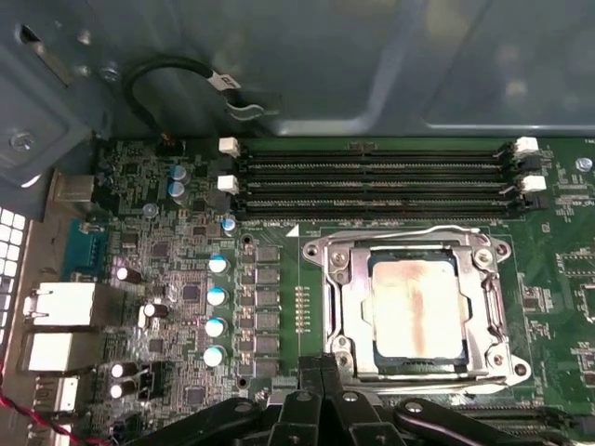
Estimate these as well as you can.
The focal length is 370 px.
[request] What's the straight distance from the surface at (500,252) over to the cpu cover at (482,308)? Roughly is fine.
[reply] 3 centimeters
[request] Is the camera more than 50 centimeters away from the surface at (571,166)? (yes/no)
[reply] no
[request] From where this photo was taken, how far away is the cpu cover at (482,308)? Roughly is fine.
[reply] 17 centimeters
